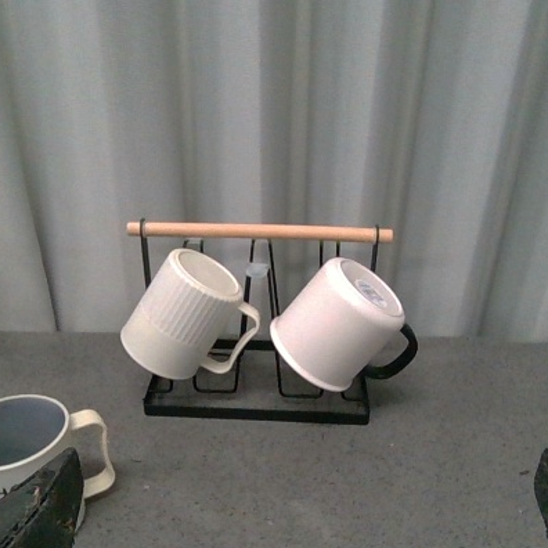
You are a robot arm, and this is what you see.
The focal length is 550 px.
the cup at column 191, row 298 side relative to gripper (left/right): left
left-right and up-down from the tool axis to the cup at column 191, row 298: left 6 centimeters and down 14 centimeters
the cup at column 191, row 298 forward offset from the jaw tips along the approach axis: 35 centimeters
